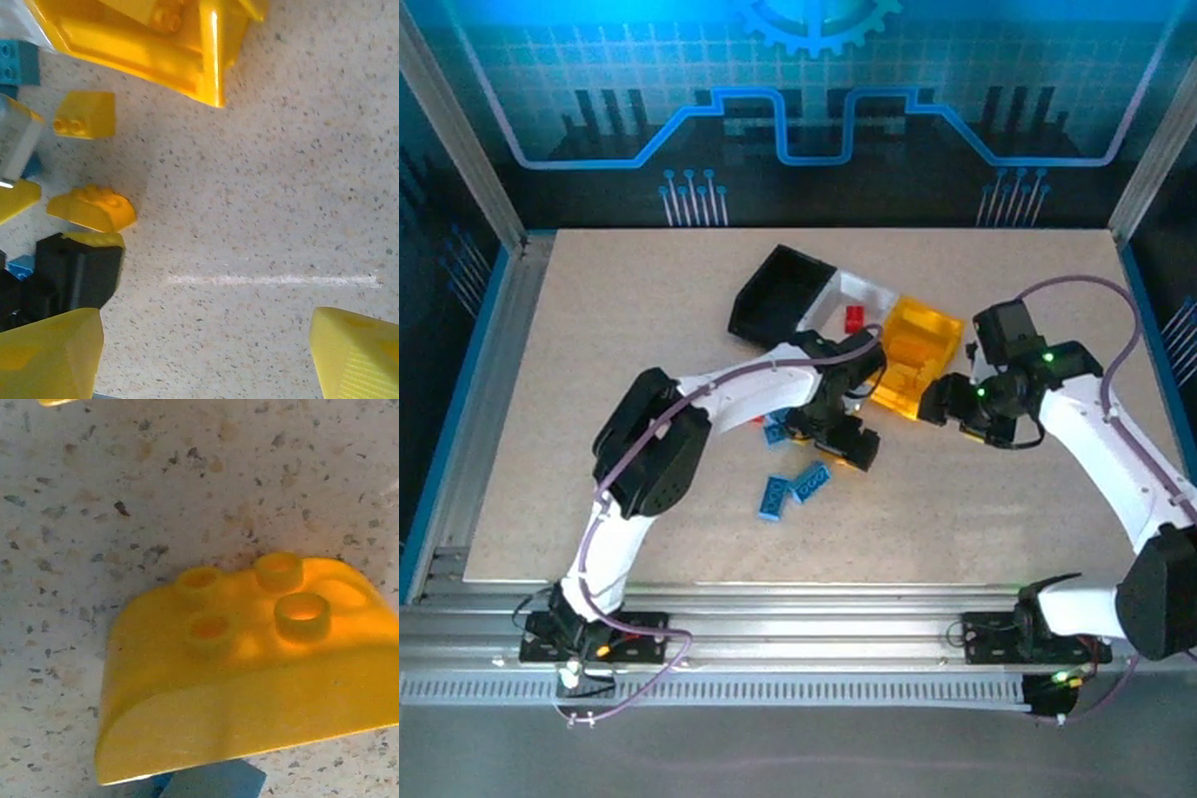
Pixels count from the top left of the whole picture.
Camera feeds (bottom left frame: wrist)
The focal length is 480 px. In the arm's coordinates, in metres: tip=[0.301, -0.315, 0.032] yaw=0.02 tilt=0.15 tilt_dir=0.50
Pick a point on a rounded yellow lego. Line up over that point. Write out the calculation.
Rounded yellow lego: at (263, 674)
Spot straight below the gripper: (208, 713)
Error right in the image ≈ 0.007 m
Error up in the image ≈ 0.019 m
Image right, in the arm's axes = (cos(yaw), sin(yaw)) = (cos(0.02), sin(0.02)) = (1.000, 0.020)
Image up, in the arm's axes = (-sin(yaw), cos(yaw)) = (-0.020, 1.000)
Move = error right · image right + error up · image up = 0.007 · (1.000, 0.020) + 0.019 · (-0.020, 1.000) = (0.007, 0.019) m
New position = tip + move = (0.301, -0.315) + (0.007, 0.019) = (0.308, -0.296) m
Length of the move = √(0.007² + 0.019²) = 0.02025 m
Lined up already (within 0.02 m)? 0.02025 ≥ 0.02, so no
